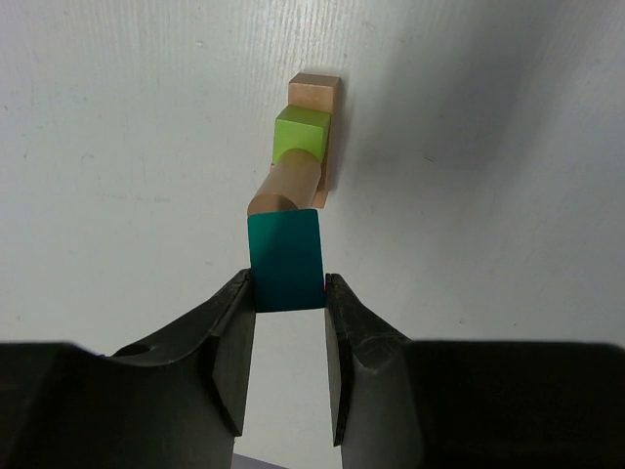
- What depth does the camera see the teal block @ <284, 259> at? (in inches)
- 5.6 in, roughly.
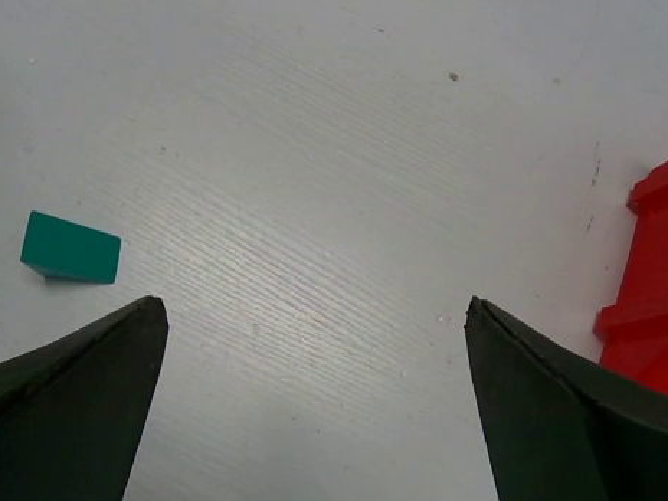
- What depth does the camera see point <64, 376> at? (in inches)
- 3.8 in, roughly.
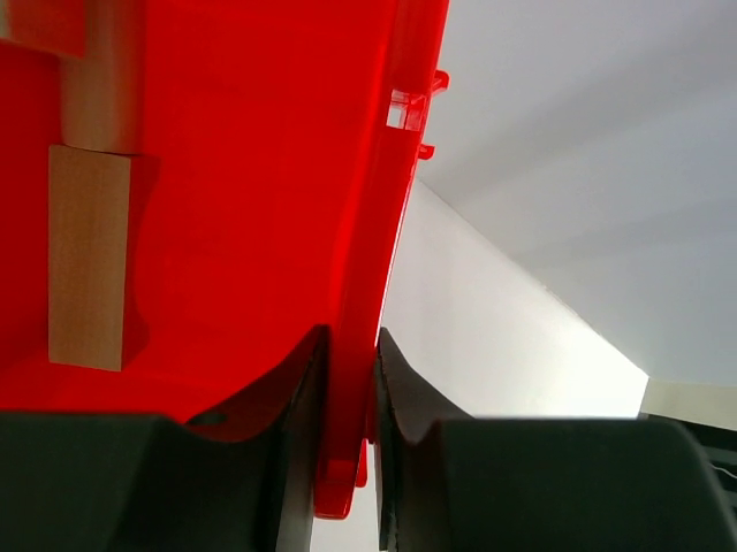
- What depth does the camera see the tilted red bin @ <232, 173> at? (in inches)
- 6.6 in, roughly.
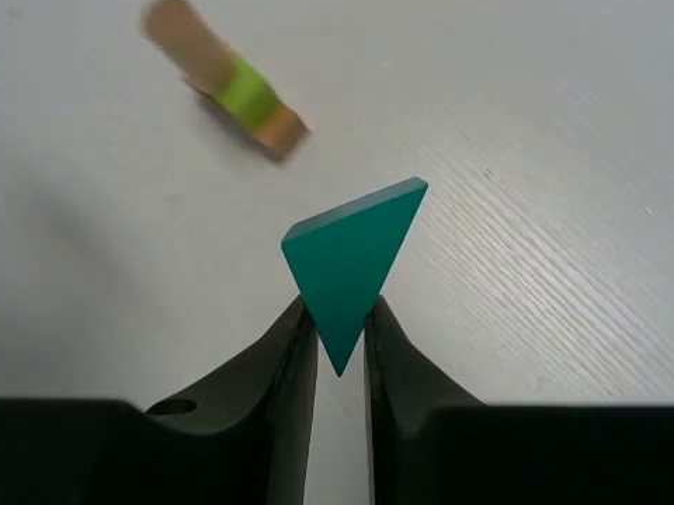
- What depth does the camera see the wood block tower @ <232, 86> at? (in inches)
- 11.4 in, roughly.
